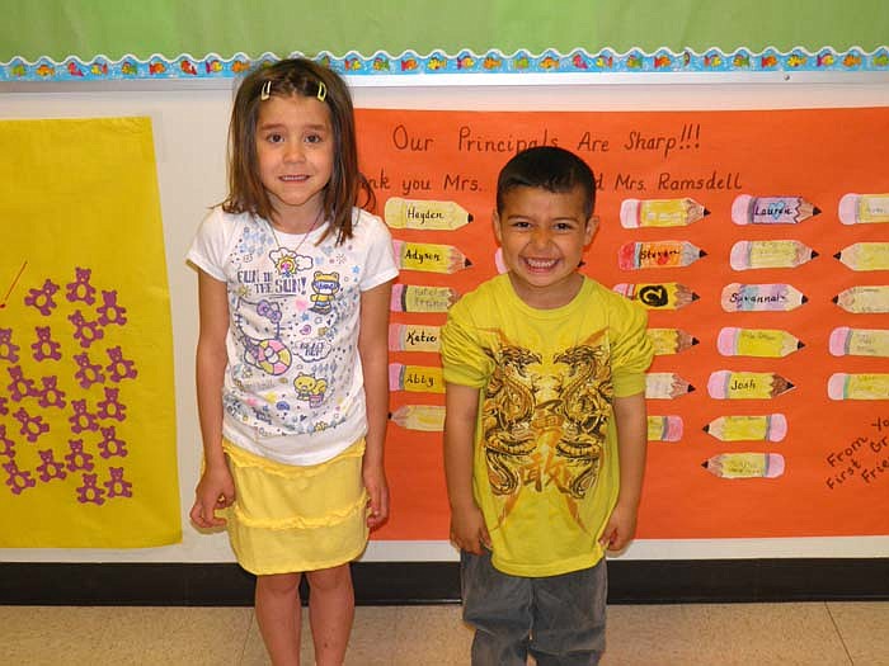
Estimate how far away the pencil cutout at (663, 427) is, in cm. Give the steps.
Endpoints: (648, 429), (683, 429)
Actual span ≈ 7.9 cm
Apparent span = 683 − 648 = 35 px
Focal length ≈ 900 px
Distance from the camera = focal length × actual span / apparent span = 900 × 7.9 / 35 = 203.1 cm
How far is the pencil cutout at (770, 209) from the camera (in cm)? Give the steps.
Endpoints: (731, 209), (819, 209)
Actual span ≈ 18.5 cm
Apparent span = 819 − 731 = 88 px
Distance from the camera = focal length × actual span / apparent span = 900 × 18.5 / 88 = 189.2 cm
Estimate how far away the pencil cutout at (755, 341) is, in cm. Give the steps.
Endpoints: (716, 341), (803, 345)
Actual span ≈ 19.2 cm
Apparent span = √((803 − 716)² + (345 − 341)²) = 87 px
Distance from the camera = focal length × actual span / apparent span = 900 × 19.2 / 87 = 198.6 cm
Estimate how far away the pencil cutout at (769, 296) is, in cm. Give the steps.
Endpoints: (721, 297), (807, 297)
Actual span ≈ 18.7 cm
Apparent span = 807 − 721 = 86 px
Distance from the camera = focal length × actual span / apparent span = 900 × 18.7 / 86 = 195.7 cm
